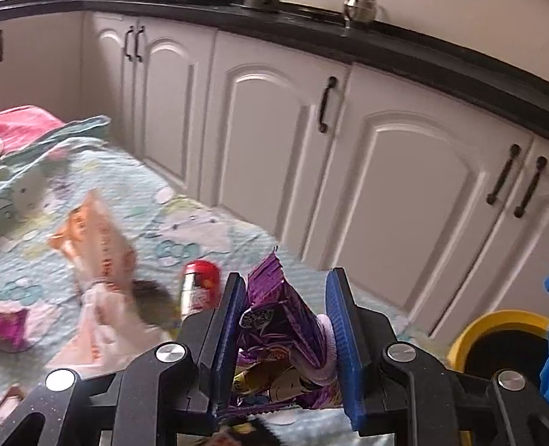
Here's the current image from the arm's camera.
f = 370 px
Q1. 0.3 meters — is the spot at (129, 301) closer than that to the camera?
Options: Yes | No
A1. Yes

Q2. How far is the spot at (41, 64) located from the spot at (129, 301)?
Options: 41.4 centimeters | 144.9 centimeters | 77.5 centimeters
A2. 144.9 centimeters

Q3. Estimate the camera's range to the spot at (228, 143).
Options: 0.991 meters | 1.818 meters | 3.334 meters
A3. 0.991 meters

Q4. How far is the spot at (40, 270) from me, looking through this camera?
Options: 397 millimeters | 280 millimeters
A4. 280 millimeters

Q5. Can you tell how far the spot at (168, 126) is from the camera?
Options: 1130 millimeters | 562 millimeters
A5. 1130 millimeters

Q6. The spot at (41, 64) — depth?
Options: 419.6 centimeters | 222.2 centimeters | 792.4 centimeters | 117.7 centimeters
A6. 117.7 centimeters

